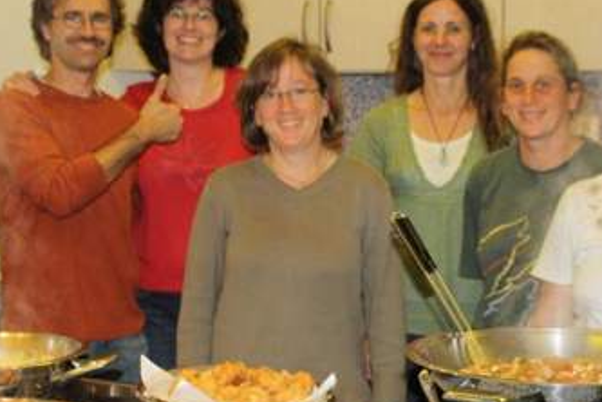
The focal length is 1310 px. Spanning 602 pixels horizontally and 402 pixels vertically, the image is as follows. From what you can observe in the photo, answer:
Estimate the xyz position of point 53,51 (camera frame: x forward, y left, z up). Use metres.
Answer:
(3.18, 0.60, 0.36)

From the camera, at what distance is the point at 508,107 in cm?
284

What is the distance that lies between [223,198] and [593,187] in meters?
0.71

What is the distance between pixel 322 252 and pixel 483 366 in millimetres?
693

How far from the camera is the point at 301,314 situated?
2476mm

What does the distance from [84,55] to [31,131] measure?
25 centimetres

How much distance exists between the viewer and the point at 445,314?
3.08 meters

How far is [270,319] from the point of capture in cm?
248

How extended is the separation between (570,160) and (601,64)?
39.6 inches

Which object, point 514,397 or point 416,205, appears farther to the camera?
point 416,205

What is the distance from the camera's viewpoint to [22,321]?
3.10 meters

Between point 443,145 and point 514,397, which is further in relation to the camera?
point 443,145

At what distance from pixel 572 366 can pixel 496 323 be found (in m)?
0.98

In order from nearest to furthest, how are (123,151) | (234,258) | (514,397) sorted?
1. (514,397)
2. (234,258)
3. (123,151)

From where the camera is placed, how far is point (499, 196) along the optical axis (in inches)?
113

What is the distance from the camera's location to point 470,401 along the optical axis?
1.67 metres

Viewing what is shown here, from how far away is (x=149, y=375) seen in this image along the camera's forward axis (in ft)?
6.45

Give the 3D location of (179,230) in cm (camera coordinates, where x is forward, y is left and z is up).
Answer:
(314, 29, -7)

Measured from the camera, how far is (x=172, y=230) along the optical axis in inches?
124

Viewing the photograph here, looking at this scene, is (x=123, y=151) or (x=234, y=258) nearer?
(x=234, y=258)

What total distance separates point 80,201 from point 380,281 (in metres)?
0.78

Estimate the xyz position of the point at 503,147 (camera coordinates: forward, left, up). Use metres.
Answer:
(3.04, -0.47, 0.12)

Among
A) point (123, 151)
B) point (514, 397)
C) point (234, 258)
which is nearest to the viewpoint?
point (514, 397)
